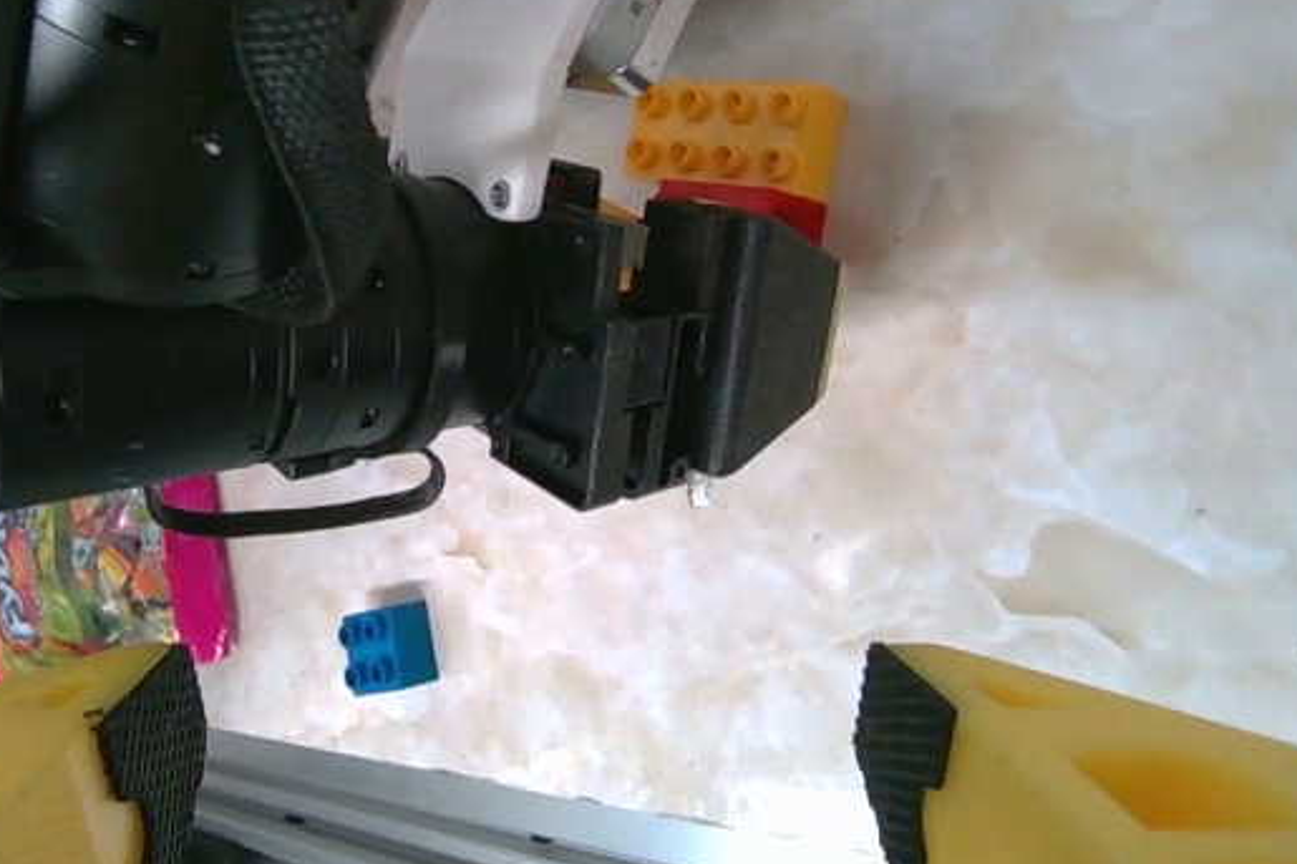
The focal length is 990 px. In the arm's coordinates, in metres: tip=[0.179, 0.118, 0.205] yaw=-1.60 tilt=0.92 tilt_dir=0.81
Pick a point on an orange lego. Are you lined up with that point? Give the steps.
Orange lego: pixel (731, 132)
Where the gripper would land if it went straight down: (1104, 529)
Gap right in the image: about -0.087 m
Gap up in the image: about 0.110 m
Image right, in the arm's axes = (cos(yaw), sin(yaw)) = (cos(-1.60), sin(-1.60)) = (-0.029, -1.000)
Image up, in the arm's axes = (-sin(yaw), cos(yaw)) = (1.000, -0.029)
Move = gap right * image right + gap up * image up = -0.087 * (-0.029, -1.000) + 0.110 * (1.000, -0.029) = (0.113, 0.084) m
Goal = tip + move = (0.179, 0.118) + (0.113, 0.084) = (0.292, 0.202) m
Length of the move = sqrt(0.113^2 + 0.084^2) = 0.141 m
Lined up (within 0.02 m)? 0.141 >= 0.02, so no
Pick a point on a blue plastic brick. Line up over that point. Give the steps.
Blue plastic brick: pixel (389, 646)
Where the gripper would land if it went straight down: (1104, 529)
Gap right in the image: about -0.246 m
Gap up in the image: about -0.059 m
Image right, in the arm's axes = (cos(yaw), sin(yaw)) = (cos(-1.60), sin(-1.60)) = (-0.029, -1.000)
Image up, in the arm's axes = (-sin(yaw), cos(yaw)) = (1.000, -0.029)
Move = gap right * image right + gap up * image up = -0.246 * (-0.029, -1.000) + (-0.059) * (1.000, -0.029) = (-0.052, 0.248) m
Goal = tip + move = (0.179, 0.118) + (-0.052, 0.248) = (0.127, 0.366) m
Length of the move = sqrt((-0.052)^2 + 0.248^2) = 0.253 m
Lined up before moving (within 0.02 m)? 0.253 >= 0.02, so no
